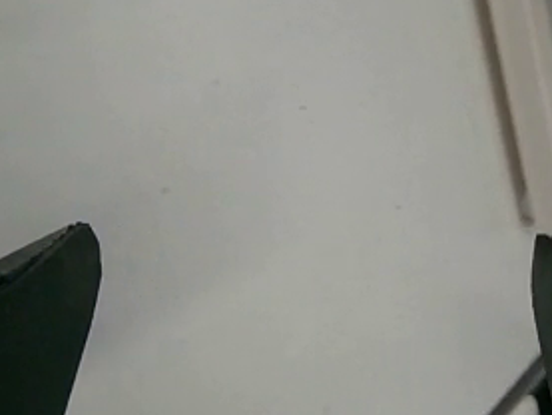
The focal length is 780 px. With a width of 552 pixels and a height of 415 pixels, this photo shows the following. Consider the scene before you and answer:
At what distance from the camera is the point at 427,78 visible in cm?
53.6

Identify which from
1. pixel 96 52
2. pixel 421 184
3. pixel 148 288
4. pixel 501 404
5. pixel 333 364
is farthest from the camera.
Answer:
pixel 501 404

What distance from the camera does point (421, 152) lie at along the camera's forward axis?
1.752 ft

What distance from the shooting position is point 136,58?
0.38m

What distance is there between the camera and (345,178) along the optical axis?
1.584 ft

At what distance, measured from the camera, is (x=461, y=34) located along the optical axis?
56.0 cm

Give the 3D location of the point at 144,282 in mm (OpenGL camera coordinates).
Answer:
(-63, -36, -390)

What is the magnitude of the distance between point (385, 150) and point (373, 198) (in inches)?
1.30

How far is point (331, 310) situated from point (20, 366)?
368mm

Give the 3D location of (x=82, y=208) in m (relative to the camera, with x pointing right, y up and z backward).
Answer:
(-0.088, 0.000, -0.366)

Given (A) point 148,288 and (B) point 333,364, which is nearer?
(A) point 148,288

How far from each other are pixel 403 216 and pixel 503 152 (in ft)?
0.44

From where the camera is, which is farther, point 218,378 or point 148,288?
point 218,378

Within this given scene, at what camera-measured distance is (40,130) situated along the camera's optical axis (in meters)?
0.35

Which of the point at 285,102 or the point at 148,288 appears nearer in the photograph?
the point at 148,288

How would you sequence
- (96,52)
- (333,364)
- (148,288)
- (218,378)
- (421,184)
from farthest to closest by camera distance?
(421,184) > (333,364) > (218,378) > (148,288) > (96,52)

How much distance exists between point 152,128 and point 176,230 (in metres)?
0.05

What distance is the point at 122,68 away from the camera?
375 mm

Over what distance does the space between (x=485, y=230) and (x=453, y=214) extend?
0.05 metres

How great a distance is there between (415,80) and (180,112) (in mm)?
195

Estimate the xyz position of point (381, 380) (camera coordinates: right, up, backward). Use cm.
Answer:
(7.0, -11.3, -51.7)

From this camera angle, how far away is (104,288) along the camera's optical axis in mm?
376

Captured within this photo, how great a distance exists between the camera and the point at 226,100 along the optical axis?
0.42m
